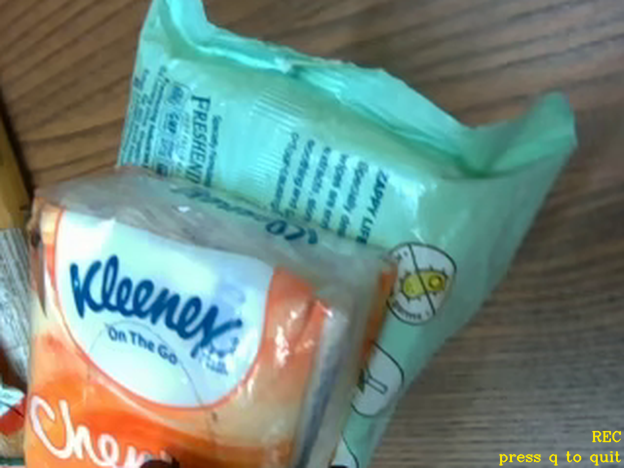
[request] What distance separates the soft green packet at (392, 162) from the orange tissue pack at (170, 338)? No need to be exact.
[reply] 4 cm
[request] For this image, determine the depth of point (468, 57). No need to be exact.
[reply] 19 cm
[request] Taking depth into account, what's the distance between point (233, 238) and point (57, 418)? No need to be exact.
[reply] 5 cm
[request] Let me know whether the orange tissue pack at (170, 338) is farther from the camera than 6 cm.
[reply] yes
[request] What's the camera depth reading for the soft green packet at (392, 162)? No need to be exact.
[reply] 10 cm
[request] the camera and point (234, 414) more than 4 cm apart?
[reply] yes
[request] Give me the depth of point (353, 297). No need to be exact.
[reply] 9 cm
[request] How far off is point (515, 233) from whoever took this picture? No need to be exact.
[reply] 10 cm
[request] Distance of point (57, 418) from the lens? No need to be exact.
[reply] 10 cm
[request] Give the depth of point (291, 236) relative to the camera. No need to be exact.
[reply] 9 cm
